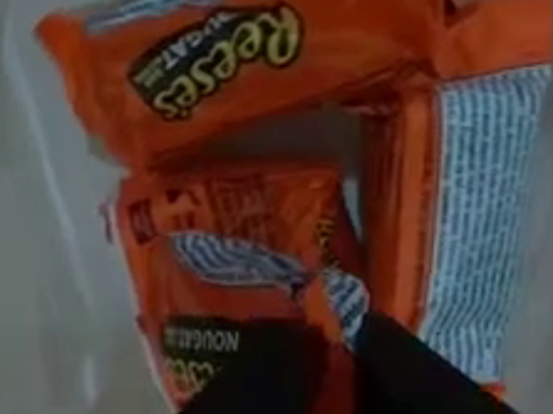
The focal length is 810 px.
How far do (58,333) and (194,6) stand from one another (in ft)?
0.281

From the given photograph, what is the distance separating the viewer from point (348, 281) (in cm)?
13.9

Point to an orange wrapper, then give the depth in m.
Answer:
[261,293], 0.135 m

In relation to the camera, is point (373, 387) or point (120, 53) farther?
point (120, 53)

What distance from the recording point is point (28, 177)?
0.171 meters

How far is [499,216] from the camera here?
0.146 meters

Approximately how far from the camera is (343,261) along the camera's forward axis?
0.140m

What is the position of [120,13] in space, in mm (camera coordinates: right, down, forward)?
(-29, -35, 146)

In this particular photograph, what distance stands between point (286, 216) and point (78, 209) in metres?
0.060

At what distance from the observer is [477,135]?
14.3 centimetres

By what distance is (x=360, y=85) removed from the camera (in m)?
0.137

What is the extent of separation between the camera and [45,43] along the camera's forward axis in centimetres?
15.0

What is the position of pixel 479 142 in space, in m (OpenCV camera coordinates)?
(0.035, -0.011, 0.143)

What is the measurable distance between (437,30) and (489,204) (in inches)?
1.27

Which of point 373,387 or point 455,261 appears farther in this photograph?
point 455,261

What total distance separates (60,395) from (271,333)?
0.108 metres

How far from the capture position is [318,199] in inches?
5.29
